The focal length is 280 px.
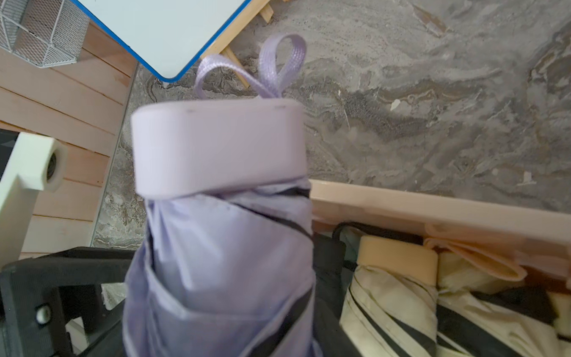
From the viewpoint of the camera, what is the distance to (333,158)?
341 millimetres

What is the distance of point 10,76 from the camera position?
16.30 inches

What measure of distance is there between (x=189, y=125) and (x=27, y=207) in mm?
165

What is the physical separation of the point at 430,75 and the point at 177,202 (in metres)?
0.323

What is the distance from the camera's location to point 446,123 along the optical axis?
30.1 cm

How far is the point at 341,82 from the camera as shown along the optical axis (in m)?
0.354

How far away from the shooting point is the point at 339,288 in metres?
0.255

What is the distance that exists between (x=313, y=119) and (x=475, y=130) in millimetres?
158

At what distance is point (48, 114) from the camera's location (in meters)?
0.473

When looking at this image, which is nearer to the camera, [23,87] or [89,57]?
[23,87]

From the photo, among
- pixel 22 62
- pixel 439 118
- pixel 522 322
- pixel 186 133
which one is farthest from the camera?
pixel 22 62

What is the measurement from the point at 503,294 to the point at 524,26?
0.231 metres

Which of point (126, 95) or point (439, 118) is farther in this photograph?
point (126, 95)

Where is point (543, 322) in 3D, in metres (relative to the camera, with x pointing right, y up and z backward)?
(0.148, -0.077, -0.201)

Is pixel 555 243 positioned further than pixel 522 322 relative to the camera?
No

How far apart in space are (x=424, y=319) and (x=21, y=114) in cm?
63.3

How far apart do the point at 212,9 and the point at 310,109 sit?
16.7 centimetres

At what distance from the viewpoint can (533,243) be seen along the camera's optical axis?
15.2cm

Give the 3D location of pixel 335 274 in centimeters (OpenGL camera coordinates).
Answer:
(3.8, -7.4, -25.5)

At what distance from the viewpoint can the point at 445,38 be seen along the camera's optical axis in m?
0.316

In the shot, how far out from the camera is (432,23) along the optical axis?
0.323 meters

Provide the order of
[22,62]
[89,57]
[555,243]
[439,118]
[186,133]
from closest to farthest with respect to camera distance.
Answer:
1. [186,133]
2. [555,243]
3. [439,118]
4. [22,62]
5. [89,57]

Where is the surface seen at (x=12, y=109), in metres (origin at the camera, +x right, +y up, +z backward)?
(-0.480, 0.112, -0.422)
